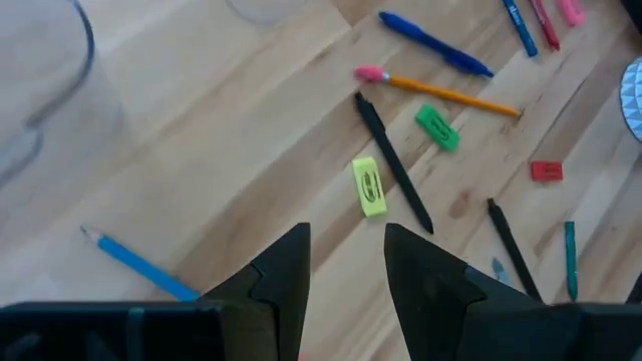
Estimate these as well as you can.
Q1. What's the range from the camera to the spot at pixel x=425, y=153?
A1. The spot at pixel x=425, y=153 sits about 31.4 cm away.

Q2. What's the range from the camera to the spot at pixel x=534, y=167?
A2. The spot at pixel x=534, y=167 sits about 35.9 cm away.

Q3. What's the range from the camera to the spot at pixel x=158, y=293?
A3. The spot at pixel x=158, y=293 sits about 22.7 cm away.

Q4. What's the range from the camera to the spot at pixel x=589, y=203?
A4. The spot at pixel x=589, y=203 sits about 38.8 cm away.

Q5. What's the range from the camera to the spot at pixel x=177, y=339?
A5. The spot at pixel x=177, y=339 sits about 3.5 cm away.

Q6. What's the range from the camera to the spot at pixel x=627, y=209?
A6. The spot at pixel x=627, y=209 sits about 41.1 cm away.

